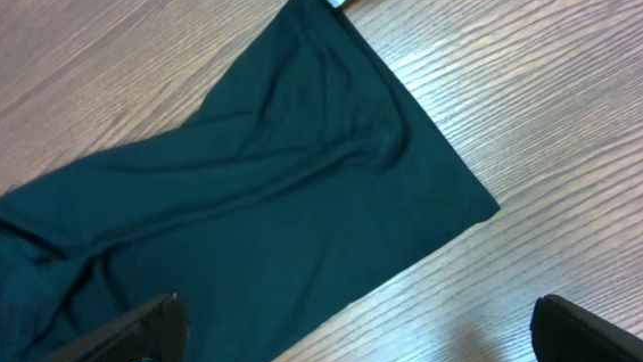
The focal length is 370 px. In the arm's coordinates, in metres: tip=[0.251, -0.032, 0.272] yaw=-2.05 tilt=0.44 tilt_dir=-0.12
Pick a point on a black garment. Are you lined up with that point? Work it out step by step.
Black garment: at (260, 213)
Going straight down, the gripper lands at: (405, 209)
Gap right in the picture ≈ -0.158 m
Gap up in the picture ≈ -0.009 m
Picture right, in the arm's axes = (cos(yaw), sin(yaw)) = (cos(-2.05), sin(-2.05)) = (-0.461, -0.887)
Picture up, in the arm's axes = (-sin(yaw), cos(yaw)) = (0.887, -0.461)
Move = gap right × picture right + gap up × picture up = -0.158 × (-0.461, -0.887) + (-0.009) × (0.887, -0.461) = (0.065, 0.144) m
New position = tip + move = (0.251, -0.032) + (0.065, 0.144) = (0.316, 0.112) m
Length of the move = √(0.065² + 0.144²) = 0.158 m
Lined up (within 0.02 m)? 0.158 ≥ 0.02, so no
